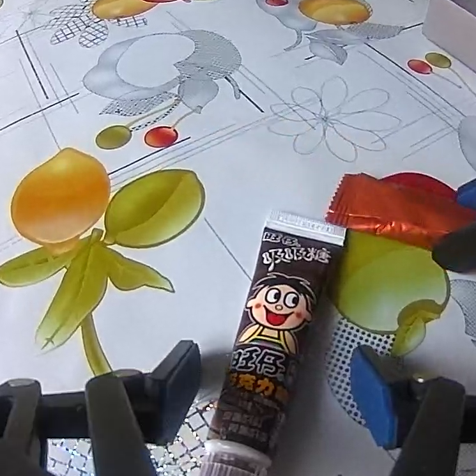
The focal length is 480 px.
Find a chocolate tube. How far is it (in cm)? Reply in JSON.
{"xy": [299, 249], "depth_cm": 19.0}
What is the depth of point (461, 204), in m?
0.201
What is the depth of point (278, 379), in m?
0.151
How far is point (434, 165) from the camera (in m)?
0.234
